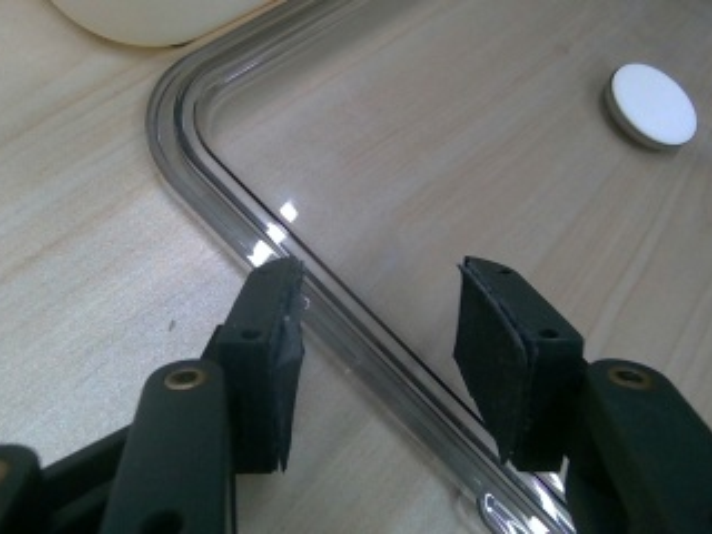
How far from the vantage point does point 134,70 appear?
0.125 metres

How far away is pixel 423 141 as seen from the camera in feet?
0.481

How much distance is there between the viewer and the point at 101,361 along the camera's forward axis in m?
0.096

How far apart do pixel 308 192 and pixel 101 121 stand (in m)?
0.055

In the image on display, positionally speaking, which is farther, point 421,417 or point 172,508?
point 421,417

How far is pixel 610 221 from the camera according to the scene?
0.518 feet

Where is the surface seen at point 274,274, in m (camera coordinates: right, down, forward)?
(-0.015, 0.001, 0.087)

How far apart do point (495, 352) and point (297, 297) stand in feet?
0.116

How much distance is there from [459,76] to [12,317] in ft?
0.478

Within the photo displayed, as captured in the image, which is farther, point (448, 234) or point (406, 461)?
point (448, 234)

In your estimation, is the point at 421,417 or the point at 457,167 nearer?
the point at 421,417

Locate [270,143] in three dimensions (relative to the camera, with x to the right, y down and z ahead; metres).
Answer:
(-0.023, -0.033, 0.129)

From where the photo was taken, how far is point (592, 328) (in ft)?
0.455

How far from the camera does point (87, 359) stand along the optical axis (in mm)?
95

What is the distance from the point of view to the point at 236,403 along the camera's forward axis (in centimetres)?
7.0

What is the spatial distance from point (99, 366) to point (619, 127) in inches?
7.25

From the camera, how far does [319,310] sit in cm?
11.5

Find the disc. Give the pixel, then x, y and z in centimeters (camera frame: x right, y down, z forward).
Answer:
(650,105), at (10.6, -5.8, 17.8)
